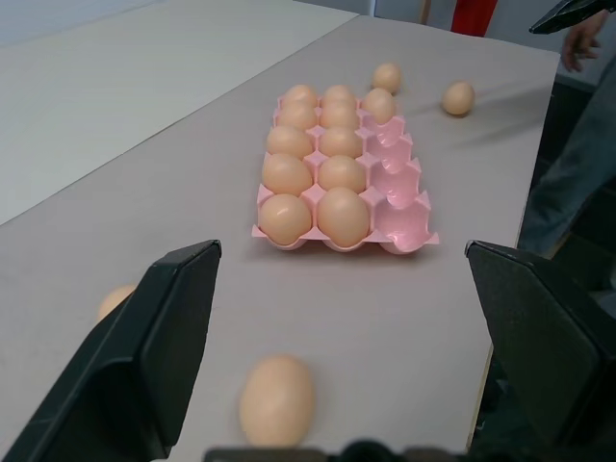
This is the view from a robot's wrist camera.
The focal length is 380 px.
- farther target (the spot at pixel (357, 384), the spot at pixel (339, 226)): The spot at pixel (339, 226).
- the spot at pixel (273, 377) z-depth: 0.184 m.
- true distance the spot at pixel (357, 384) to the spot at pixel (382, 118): 0.268 m.
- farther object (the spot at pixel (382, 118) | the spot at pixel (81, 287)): The spot at pixel (382, 118).
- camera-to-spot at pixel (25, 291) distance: 0.253 m.
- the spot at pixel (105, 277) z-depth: 0.262 m.
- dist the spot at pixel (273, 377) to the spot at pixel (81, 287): 0.158 m.
